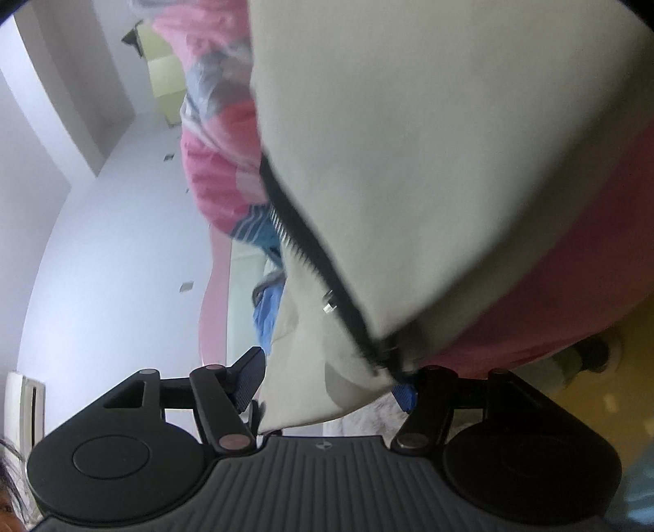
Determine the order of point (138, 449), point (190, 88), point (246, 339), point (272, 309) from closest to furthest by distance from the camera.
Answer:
point (138, 449) → point (190, 88) → point (272, 309) → point (246, 339)

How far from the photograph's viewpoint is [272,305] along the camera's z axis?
900mm

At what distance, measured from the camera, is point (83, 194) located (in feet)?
6.184

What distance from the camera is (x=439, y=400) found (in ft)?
0.244

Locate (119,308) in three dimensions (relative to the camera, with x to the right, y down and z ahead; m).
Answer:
(-1.152, 0.152, 1.448)

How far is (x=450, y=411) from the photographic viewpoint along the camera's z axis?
0.070 metres

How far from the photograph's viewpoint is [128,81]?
1.951 m

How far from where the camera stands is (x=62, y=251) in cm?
164.7

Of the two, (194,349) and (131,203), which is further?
(131,203)

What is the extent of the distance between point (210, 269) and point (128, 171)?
1322 mm

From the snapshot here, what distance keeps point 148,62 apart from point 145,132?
0.744 metres

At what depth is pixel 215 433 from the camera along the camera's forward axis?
5.9 cm

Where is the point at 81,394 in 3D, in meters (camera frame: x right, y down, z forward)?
(-1.360, 0.635, 1.232)

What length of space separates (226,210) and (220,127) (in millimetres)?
225

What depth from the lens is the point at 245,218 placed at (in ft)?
2.448

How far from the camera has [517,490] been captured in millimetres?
37

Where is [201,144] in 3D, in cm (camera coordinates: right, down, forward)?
(-27.4, -30.7, 59.8)

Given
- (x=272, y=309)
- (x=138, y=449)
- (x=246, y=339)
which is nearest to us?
(x=138, y=449)

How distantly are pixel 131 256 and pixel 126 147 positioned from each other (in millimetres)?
1281

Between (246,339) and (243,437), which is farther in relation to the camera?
(246,339)

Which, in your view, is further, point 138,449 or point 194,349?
point 194,349

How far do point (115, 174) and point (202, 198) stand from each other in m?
2.002

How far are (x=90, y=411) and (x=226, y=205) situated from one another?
27.82 inches
